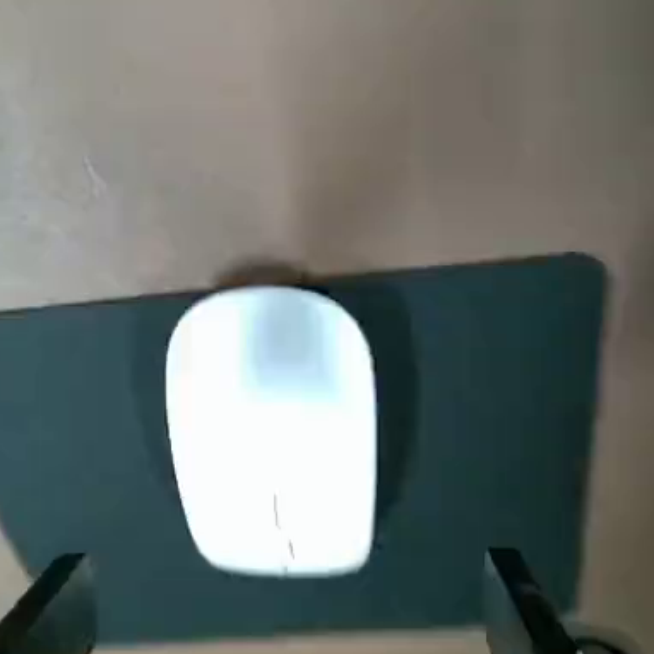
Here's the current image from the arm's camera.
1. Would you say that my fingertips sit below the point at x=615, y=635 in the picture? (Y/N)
N.
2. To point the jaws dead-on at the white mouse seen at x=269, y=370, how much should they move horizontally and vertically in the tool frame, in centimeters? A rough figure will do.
The gripper should go 1 cm to the left and 4 cm up.
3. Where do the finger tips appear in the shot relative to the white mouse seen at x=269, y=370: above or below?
The finger tips appear below the white mouse seen at x=269, y=370 in the shot.
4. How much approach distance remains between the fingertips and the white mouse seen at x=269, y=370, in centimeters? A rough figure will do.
It's 3 cm.
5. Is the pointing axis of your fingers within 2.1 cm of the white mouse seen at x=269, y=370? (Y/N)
N
